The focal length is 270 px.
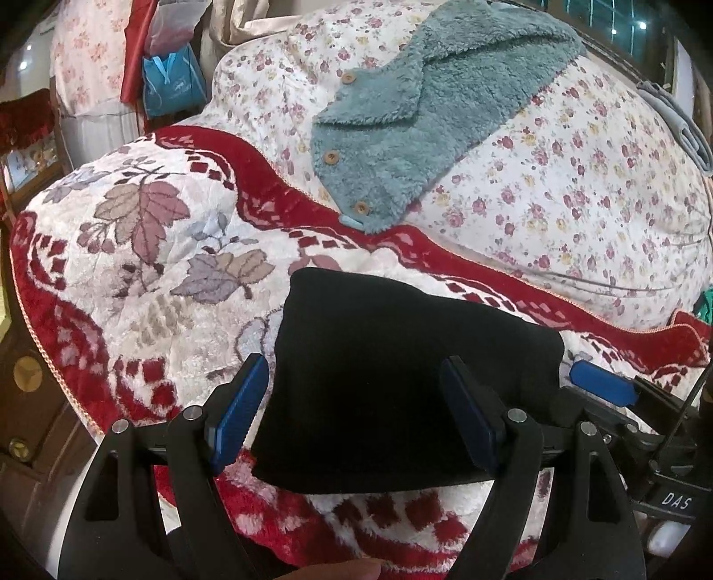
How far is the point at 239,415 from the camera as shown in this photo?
0.081 metres

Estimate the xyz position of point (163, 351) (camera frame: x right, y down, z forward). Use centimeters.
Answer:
(-18.8, 5.8, 22.0)

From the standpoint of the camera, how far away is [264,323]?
266 millimetres

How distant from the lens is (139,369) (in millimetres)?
203

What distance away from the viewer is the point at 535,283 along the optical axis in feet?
1.440

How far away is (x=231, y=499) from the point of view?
13.2cm

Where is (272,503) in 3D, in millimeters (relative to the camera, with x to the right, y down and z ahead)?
(-54, 139, 137)

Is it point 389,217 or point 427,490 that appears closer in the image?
point 427,490

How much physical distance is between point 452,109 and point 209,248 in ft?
1.577

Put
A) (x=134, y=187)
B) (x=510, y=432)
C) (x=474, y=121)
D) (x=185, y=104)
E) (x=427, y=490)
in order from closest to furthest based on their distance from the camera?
1. (x=510, y=432)
2. (x=427, y=490)
3. (x=134, y=187)
4. (x=474, y=121)
5. (x=185, y=104)

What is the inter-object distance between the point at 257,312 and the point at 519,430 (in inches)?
10.20

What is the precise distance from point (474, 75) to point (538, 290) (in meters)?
0.425

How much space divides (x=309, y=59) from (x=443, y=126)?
0.361 metres

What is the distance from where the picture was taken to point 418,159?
0.422 metres

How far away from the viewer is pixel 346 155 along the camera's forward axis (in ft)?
1.533

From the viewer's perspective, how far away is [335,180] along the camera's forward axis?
1.608 feet

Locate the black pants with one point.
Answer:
(401,384)

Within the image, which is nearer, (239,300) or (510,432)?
(510,432)
